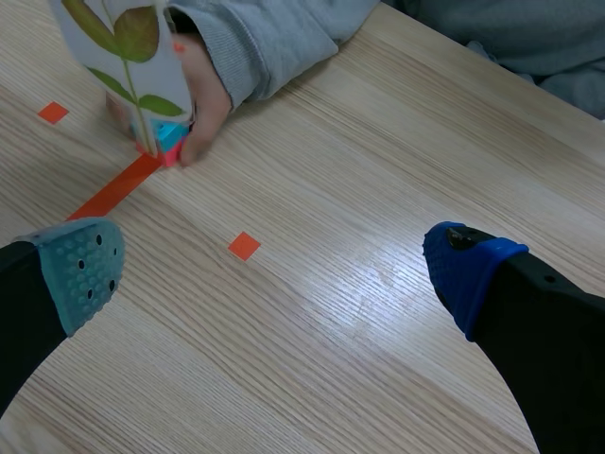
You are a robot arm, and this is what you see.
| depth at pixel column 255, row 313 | 0.284m. |
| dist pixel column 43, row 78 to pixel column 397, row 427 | 0.437m. |
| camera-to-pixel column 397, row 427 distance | 0.265m. |
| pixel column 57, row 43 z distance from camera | 0.371m. |
